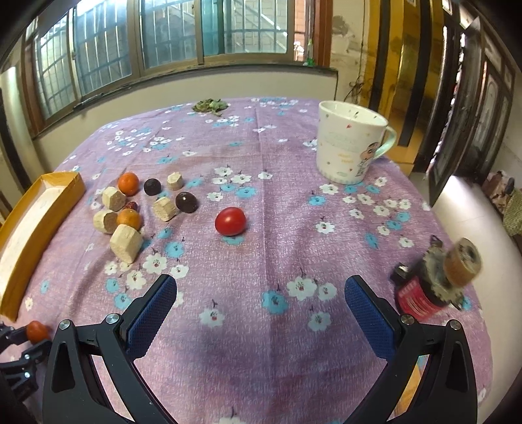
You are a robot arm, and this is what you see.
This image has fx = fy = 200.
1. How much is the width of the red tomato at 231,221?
The span of the red tomato at 231,221 from edge to edge is 3.3 cm.
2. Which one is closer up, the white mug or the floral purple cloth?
Comparing the white mug and the floral purple cloth, the smaller distance from the camera belongs to the floral purple cloth.
